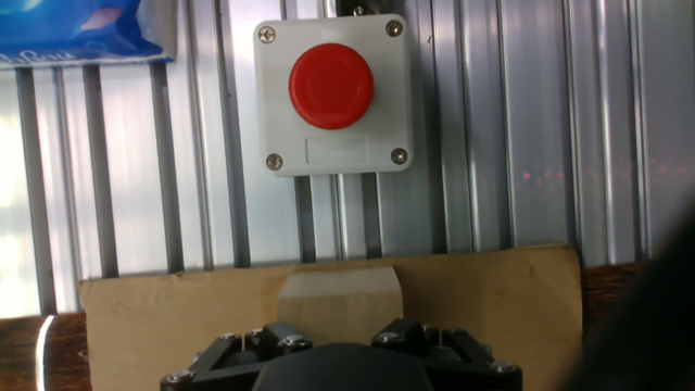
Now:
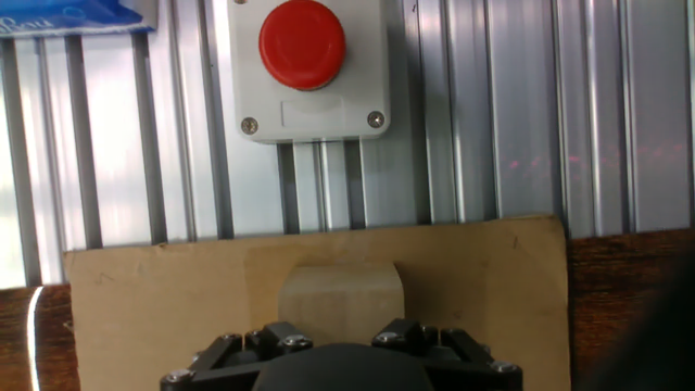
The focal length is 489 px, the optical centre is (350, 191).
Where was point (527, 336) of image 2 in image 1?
[542, 363]
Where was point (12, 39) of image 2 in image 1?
[30, 69]
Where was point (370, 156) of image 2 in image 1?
[387, 185]
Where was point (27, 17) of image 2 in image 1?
[49, 50]
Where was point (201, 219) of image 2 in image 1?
[218, 247]
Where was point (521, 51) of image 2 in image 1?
[536, 82]
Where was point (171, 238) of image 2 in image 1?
[187, 266]
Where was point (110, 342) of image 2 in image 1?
[125, 371]
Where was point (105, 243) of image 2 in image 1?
[122, 271]
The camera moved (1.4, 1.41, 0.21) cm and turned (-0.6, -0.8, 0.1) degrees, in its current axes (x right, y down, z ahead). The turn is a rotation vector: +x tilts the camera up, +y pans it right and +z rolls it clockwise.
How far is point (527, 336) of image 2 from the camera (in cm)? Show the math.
Same point in image 1: (542, 363)
Lens distortion: small
Without the rotation = (542, 363) rotated by (0.6, 0.8, -0.1) degrees = (550, 358)
Disparity in x = 550 - 527 = 23 px
Pixels from centre = 550 - 350 = 200 px
Depth = (focal length * move right - pixels from centre * move ahead) / disparity = (489 * 1.4 - 200 * 0.21) / 23 = (684.6 - 42) / 23 = 642.6 / 23 = 27.9 cm
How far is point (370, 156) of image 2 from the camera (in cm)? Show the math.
Same point in image 1: (387, 185)
Lens distortion: small
Without the rotation = (387, 185) rotated by (0.6, 0.8, -0.1) degrees = (394, 180)
Disparity in x = 394 - 370 = 24 px
Pixels from centre = 394 - 350 = 44 px
Depth = (focal length * move right - pixels from centre * move ahead) / disparity = (489 * 1.4 - 44 * 0.21) / 24 = (684.6 - 9.24) / 24 = 675.36 / 24 = 28.1 cm
